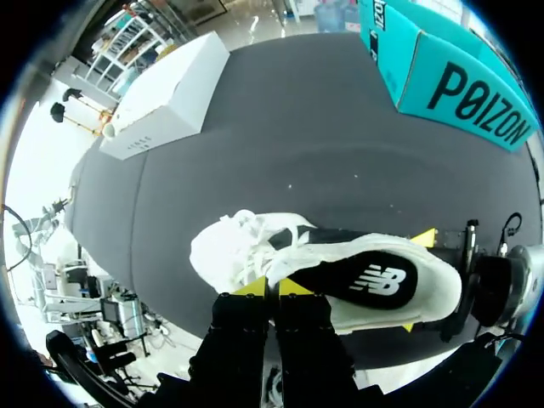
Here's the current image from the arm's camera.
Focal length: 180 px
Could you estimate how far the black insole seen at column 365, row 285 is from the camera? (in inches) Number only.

6.2

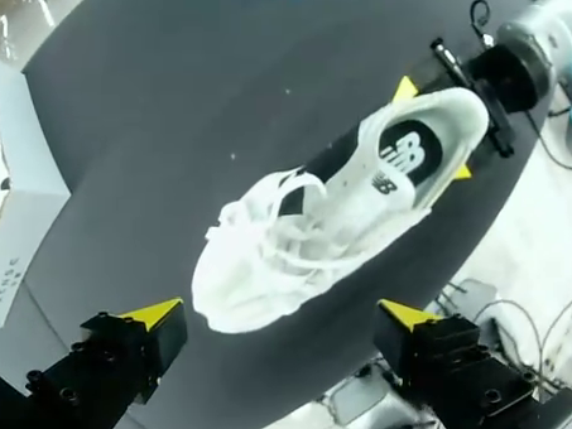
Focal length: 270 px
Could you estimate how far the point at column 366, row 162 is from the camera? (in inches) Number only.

6.8

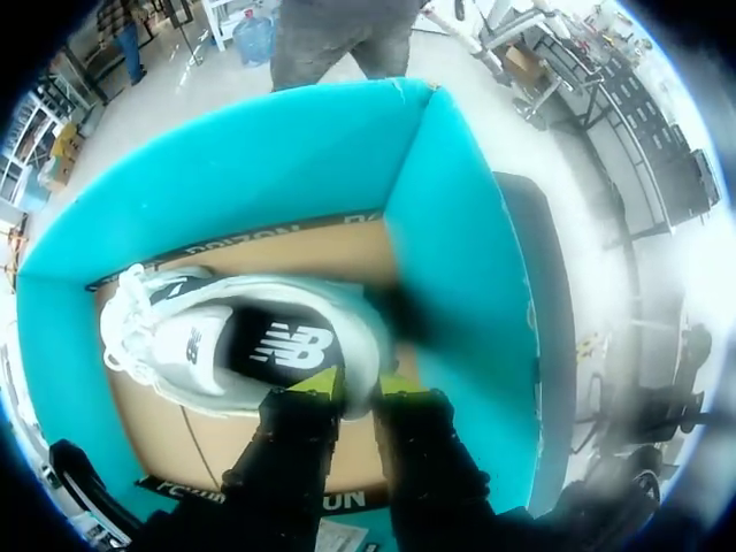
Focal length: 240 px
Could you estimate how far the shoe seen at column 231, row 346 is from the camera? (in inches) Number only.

6.1

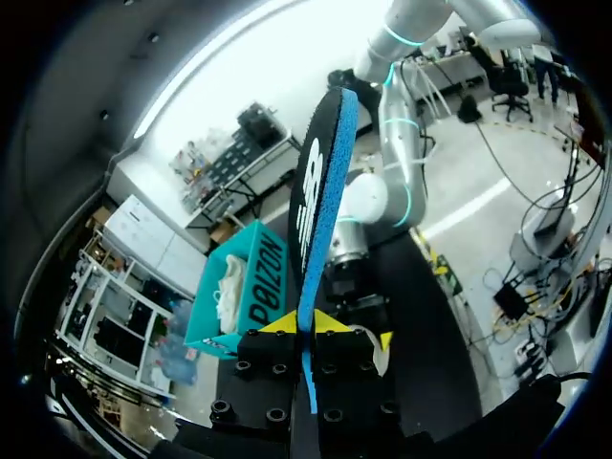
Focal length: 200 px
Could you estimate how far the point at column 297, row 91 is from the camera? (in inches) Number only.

90.6

